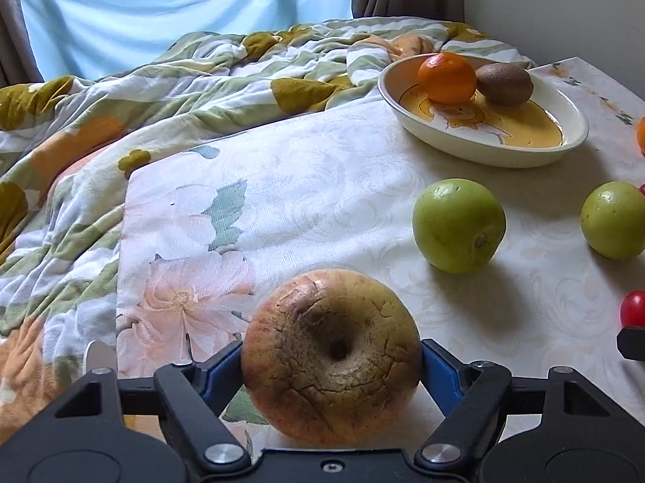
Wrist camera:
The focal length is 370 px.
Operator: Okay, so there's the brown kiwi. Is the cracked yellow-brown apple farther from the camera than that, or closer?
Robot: closer
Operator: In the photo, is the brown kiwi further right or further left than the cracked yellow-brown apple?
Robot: right
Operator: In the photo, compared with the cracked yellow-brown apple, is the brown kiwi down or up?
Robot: up
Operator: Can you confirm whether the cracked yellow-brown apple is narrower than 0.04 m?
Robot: no
